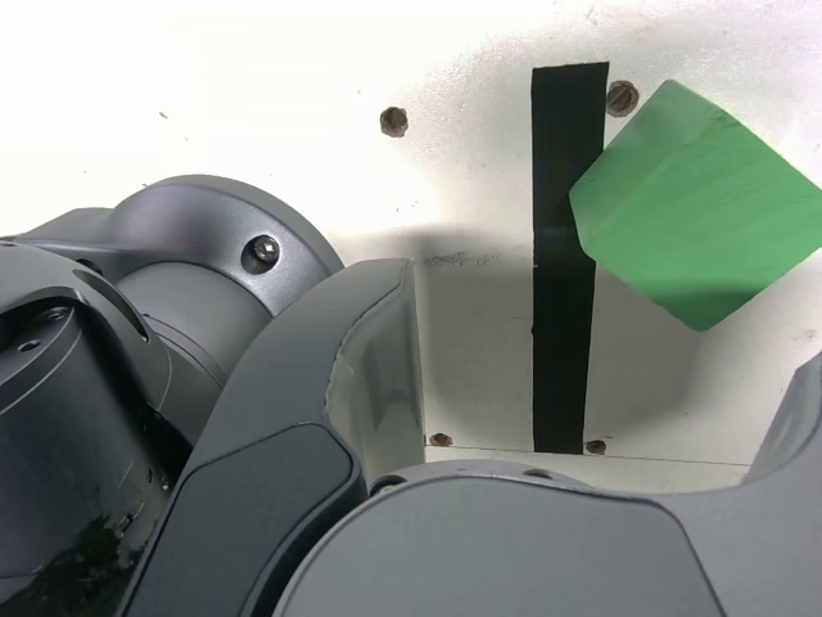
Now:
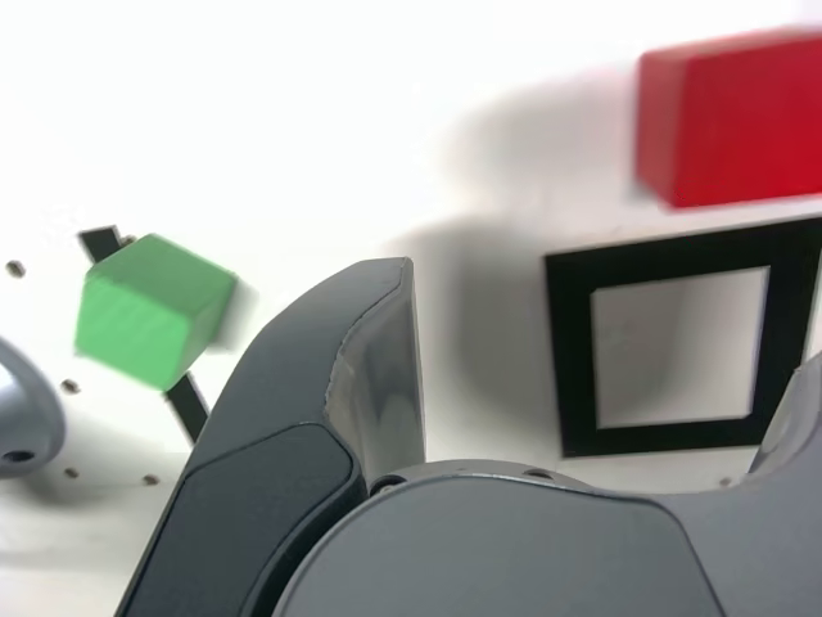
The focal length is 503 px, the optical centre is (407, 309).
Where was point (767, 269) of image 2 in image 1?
out of view
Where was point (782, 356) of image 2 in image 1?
out of view
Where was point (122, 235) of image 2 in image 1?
[611, 80]
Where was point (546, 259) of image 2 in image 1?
out of view
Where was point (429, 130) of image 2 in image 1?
out of view
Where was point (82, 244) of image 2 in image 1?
[532, 90]
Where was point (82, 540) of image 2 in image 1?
hidden
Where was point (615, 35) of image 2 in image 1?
out of view
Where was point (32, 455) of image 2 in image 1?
hidden
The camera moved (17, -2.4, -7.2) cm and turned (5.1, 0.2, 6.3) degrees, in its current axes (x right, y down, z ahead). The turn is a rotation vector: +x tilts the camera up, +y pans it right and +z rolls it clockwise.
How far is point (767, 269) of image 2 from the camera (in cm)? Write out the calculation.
Same point in image 1: out of view, so can't triangulate
Estimated depth: about 18.3 cm
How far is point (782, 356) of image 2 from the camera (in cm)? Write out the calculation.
Same point in image 1: out of view, so can't triangulate
Estimated depth: about 19.9 cm
